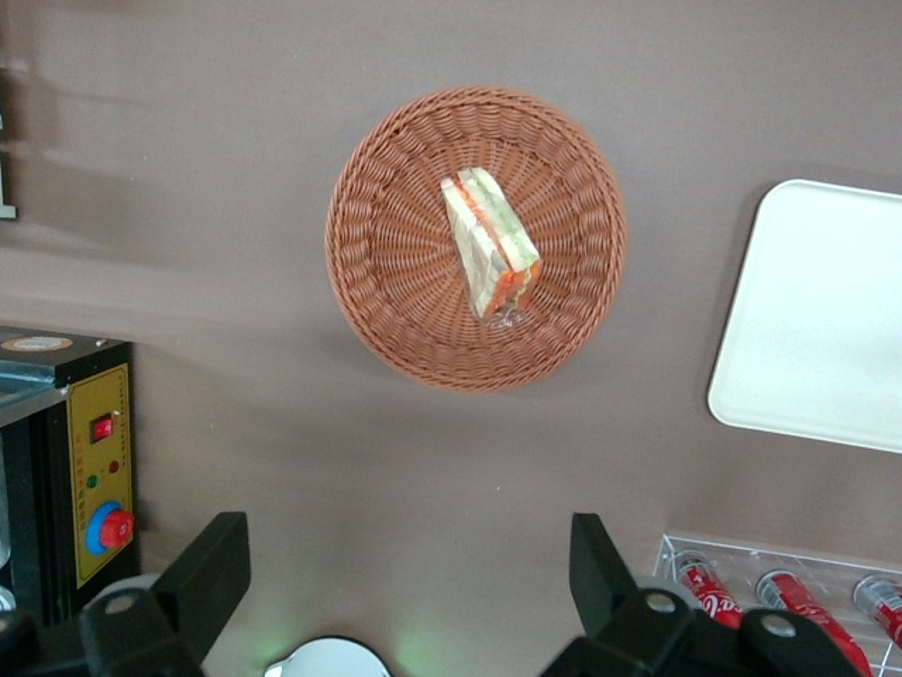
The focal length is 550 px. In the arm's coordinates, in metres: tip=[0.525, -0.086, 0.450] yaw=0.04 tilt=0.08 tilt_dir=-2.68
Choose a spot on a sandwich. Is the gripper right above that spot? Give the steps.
Sandwich: pixel (491, 244)
Going straight down, the gripper lands at: (470, 314)
Gap right in the image ≈ 0.023 m
Gap up in the image ≈ 0.076 m
Image right, in the arm's axes = (cos(yaw), sin(yaw)) = (cos(0.04), sin(0.04)) = (0.999, 0.040)
Image up, in the arm's axes = (-sin(yaw), cos(yaw)) = (-0.040, 0.999)
Move = gap right × image right + gap up × image up = 0.023 × (0.999, 0.040) + 0.076 × (-0.040, 0.999) = (0.020, 0.077) m
New position = tip + move = (0.525, -0.086) + (0.020, 0.077) = (0.545, -0.009) m
Length of the move = √(0.020² + 0.077²) = 0.080 m
Lined up (within 0.02 m)? 0.080 ≥ 0.02, so no
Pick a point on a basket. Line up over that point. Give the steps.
Basket: pixel (381, 303)
Going straight down, the gripper lands at: (470, 314)
Gap right in the image ≈ -0.095 m
Gap up in the image ≈ 0.014 m
Image right, in the arm's axes = (cos(yaw), sin(yaw)) = (cos(0.04), sin(0.04)) = (0.999, 0.040)
Image up, in the arm's axes = (-sin(yaw), cos(yaw)) = (-0.040, 0.999)
Move = gap right × image right + gap up × image up = -0.095 × (0.999, 0.040) + 0.014 × (-0.040, 0.999) = (-0.095, 0.010) m
New position = tip + move = (0.525, -0.086) + (-0.095, 0.010) = (0.430, -0.076) m
Length of the move = √((-0.095)² + 0.010²) = 0.096 m
Already lined up (within 0.02 m)? 0.096 ≥ 0.02, so no
